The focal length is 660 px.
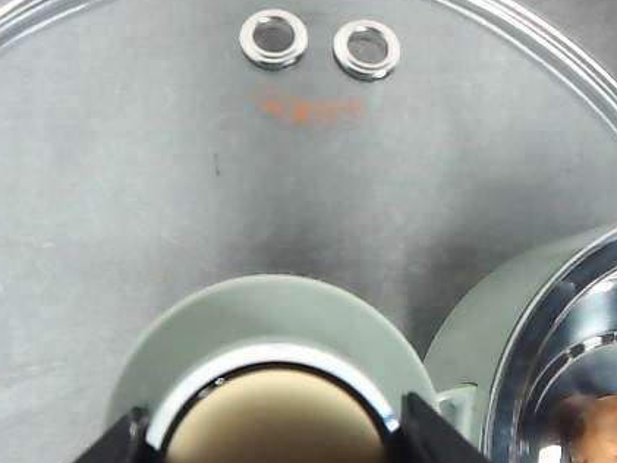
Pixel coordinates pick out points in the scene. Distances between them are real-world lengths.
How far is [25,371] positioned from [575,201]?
0.371 metres

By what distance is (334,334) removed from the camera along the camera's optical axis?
13.1 centimetres

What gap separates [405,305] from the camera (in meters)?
0.430

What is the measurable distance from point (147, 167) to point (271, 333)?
33.5 cm

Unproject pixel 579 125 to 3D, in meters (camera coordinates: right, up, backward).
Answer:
(0.185, 0.072, -0.468)

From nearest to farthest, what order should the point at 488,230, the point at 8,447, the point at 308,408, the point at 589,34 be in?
1. the point at 308,408
2. the point at 8,447
3. the point at 488,230
4. the point at 589,34

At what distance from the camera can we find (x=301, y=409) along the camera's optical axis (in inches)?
4.24

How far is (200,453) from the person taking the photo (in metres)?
0.105

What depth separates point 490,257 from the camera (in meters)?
0.442

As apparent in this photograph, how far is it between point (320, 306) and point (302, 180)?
0.317 m

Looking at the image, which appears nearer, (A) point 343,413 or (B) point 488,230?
(A) point 343,413

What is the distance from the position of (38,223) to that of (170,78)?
0.130 m

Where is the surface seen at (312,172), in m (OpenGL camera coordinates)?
(0.003, 0.040, -0.446)

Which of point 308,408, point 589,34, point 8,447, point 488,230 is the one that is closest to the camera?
point 308,408

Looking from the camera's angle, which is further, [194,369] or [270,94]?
[270,94]

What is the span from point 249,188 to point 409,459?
1.124 feet

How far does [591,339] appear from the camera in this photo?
37.5cm

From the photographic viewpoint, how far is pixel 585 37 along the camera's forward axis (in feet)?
1.580

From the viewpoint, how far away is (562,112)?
18.44 inches

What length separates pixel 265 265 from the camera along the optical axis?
16.90 inches

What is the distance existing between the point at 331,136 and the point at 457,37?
0.116 metres

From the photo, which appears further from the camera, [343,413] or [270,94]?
[270,94]

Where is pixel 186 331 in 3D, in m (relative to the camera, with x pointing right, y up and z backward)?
(-0.023, -0.019, -0.127)
